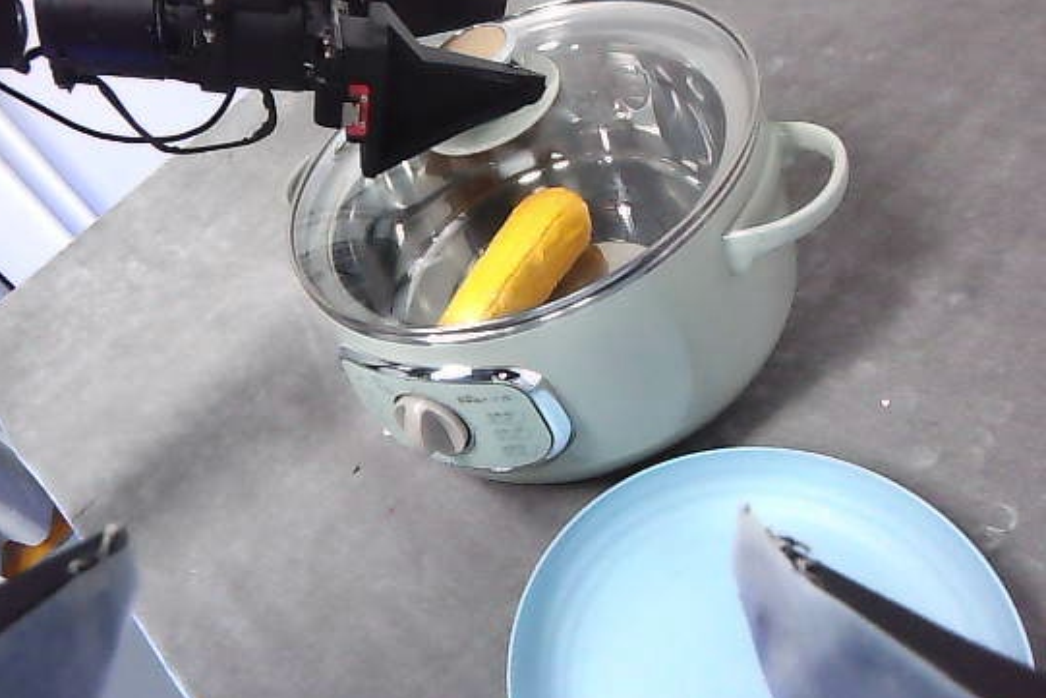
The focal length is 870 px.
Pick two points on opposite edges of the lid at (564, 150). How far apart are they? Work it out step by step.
Actual size ~ 23.5 cm
Endpoints: (295, 258), (754, 74)
Apparent size = sqrt((754 - 295)**2 + (258 - 74)**2) = 495 px
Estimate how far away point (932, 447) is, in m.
0.397
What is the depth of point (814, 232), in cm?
49.9
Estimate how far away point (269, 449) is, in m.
0.565
